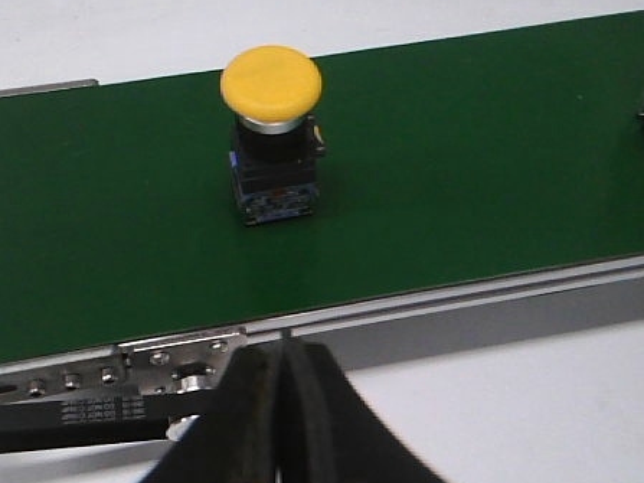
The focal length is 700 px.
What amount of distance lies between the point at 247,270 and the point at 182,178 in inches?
2.41

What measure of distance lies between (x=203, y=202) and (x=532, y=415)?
0.619 ft

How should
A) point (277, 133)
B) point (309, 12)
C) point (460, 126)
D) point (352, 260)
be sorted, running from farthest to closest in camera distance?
point (309, 12) → point (460, 126) → point (352, 260) → point (277, 133)

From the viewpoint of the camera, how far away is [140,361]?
0.29 meters

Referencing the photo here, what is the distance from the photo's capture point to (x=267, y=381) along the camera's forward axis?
0.332ft

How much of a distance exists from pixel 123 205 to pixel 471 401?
7.62 inches

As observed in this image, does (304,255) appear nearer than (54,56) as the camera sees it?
Yes

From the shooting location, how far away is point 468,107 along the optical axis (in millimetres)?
367

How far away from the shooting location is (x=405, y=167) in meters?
0.34

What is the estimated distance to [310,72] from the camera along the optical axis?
0.873ft

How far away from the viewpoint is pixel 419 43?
39.1 cm

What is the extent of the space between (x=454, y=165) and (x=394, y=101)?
0.162ft

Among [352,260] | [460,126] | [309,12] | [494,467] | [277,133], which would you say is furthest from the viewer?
[309,12]

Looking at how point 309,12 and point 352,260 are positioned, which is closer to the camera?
point 352,260

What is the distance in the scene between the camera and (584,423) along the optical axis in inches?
13.86

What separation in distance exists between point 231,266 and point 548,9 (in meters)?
0.34

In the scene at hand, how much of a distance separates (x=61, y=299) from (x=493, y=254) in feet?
0.62

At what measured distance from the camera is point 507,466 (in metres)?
0.34

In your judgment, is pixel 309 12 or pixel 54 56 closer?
pixel 54 56

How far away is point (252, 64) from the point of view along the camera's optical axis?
0.27m

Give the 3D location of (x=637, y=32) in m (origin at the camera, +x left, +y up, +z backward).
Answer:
(-0.173, 0.115, -0.403)

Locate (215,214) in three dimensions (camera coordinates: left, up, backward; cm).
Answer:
(4.9, 1.3, -32.2)

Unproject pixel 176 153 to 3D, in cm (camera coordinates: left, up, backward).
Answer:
(7.1, 4.3, -34.2)
